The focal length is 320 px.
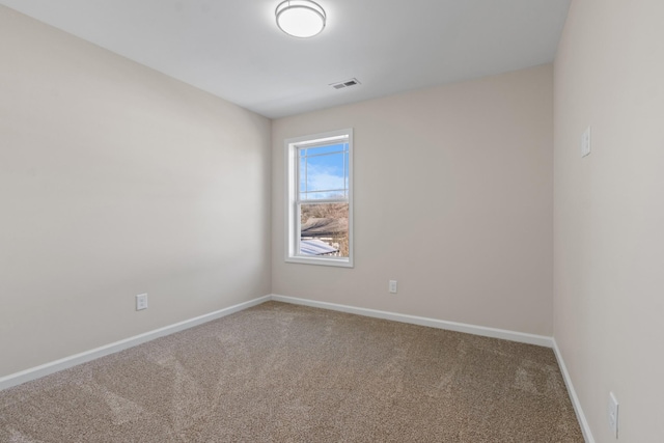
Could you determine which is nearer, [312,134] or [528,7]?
[528,7]

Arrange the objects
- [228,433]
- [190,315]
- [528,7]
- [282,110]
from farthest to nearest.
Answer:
[282,110] → [190,315] → [528,7] → [228,433]

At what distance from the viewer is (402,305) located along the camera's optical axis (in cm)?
343

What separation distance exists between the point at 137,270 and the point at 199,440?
1.75 m

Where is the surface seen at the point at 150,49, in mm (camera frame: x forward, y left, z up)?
(2561, 1461, 1389)

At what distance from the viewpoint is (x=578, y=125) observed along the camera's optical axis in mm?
1830

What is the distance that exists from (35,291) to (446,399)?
284 centimetres

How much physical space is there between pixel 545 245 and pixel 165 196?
3.48 m

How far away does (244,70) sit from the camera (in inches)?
114

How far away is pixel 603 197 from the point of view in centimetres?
138

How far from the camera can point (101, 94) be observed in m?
2.55

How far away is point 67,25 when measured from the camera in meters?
2.26

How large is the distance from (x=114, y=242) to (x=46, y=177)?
0.65 m

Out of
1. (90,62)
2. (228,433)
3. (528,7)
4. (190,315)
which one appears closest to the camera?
(228,433)

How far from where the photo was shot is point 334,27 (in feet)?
7.45

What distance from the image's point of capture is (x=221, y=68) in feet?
9.46

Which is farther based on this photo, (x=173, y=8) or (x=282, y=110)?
(x=282, y=110)

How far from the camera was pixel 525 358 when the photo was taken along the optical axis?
2498mm

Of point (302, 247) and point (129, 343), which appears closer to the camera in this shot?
point (129, 343)

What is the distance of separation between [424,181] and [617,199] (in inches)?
83.2

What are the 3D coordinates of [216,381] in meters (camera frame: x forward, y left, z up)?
(2.17, 0.79, -1.09)

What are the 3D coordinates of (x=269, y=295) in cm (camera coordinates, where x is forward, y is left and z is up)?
(430, 85, -100)

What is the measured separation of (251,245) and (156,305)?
4.32 feet
